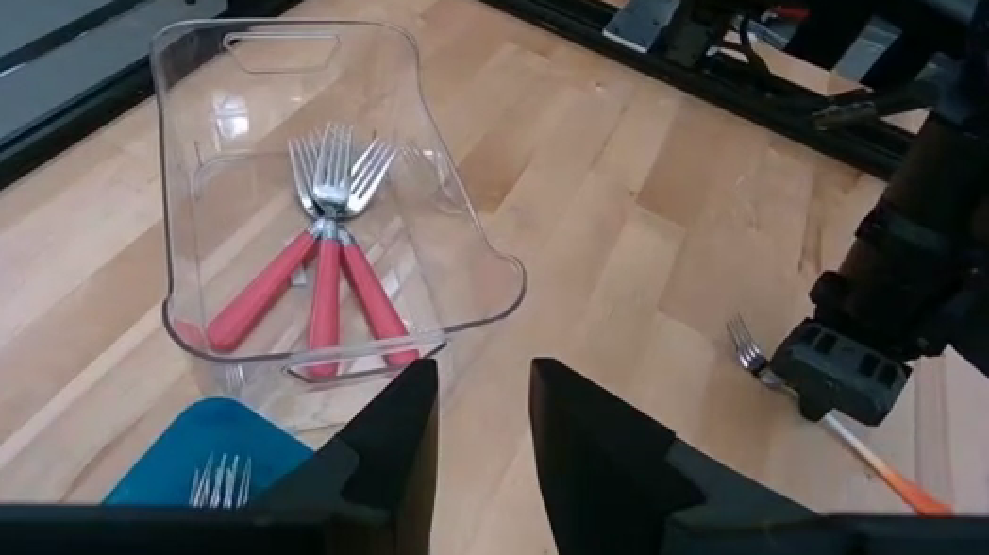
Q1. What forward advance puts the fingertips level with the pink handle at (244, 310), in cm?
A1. Something like 24.8 cm.

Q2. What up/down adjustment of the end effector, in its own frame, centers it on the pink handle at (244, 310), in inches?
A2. Move 3.6 in down.

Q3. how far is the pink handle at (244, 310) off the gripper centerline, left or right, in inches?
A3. Best guess: 4.8 in to the left.

